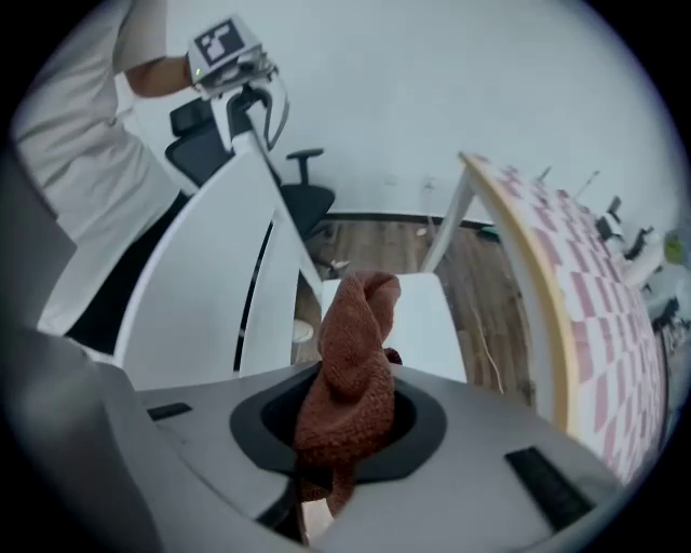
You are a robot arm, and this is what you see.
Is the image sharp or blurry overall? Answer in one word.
Blurry
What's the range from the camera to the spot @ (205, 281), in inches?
5.0 in
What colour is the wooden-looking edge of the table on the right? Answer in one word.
Yellow
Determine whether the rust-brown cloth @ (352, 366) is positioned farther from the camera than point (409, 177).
nope
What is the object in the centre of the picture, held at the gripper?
It is a bunched-up brown cloth.
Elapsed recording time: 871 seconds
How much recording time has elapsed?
871 seconds
